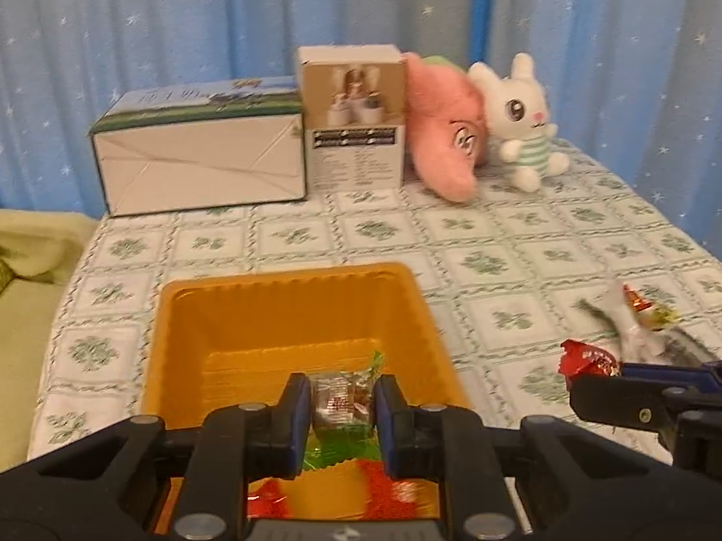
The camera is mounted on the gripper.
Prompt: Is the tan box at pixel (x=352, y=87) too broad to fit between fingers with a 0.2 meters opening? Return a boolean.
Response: false

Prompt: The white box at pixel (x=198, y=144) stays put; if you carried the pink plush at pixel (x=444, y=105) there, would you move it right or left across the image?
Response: left

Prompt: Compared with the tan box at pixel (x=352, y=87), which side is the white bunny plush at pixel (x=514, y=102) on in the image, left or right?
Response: right

